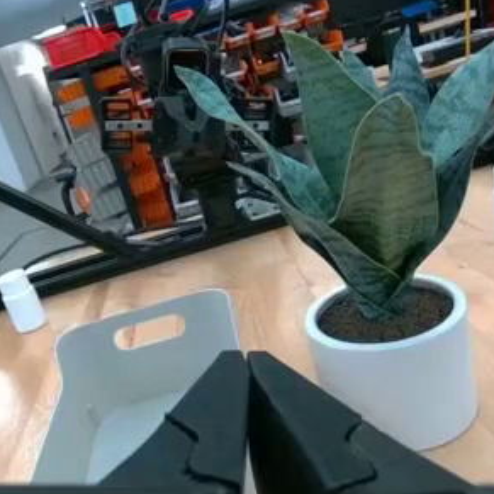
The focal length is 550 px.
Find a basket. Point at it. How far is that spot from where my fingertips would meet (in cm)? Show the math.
Where the fingertips would meet: at (241, 371), depth ~ 10.9 cm
Basket: at (85, 43), depth ~ 240.4 cm
Forward = object depth - fingertip depth = 240.4 - 10.9 = 229.5 cm
Right of the fingertips ~ -46.0 cm
Down from the fingertips ~ -105.1 cm
Straight-line distance = sqrt(forward**2 + right**2 + down**2) = sqrt(229.5**2 + (-46.0)**2 + (-105.1)**2) = 256.6 cm
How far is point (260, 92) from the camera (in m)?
2.176
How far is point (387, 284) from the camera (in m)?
0.310
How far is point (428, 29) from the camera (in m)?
3.513
